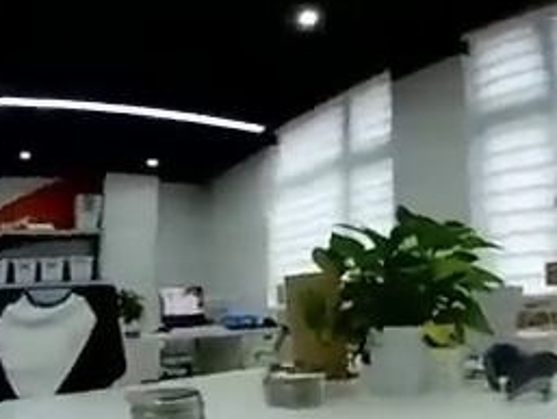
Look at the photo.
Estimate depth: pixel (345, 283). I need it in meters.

It's roughly 0.95 meters from the lens.

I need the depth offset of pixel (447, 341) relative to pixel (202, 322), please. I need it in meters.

-2.50 meters.

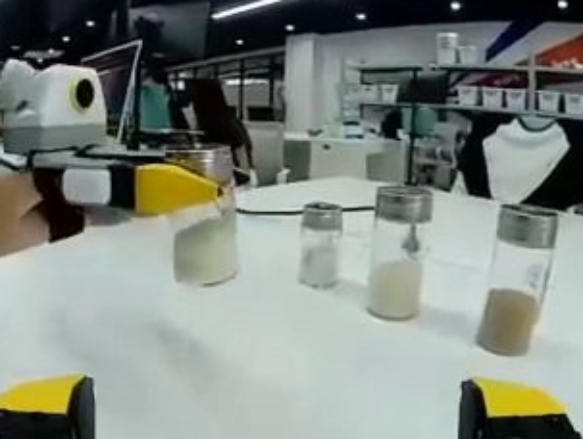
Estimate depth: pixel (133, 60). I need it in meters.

It's roughly 0.79 meters from the lens.

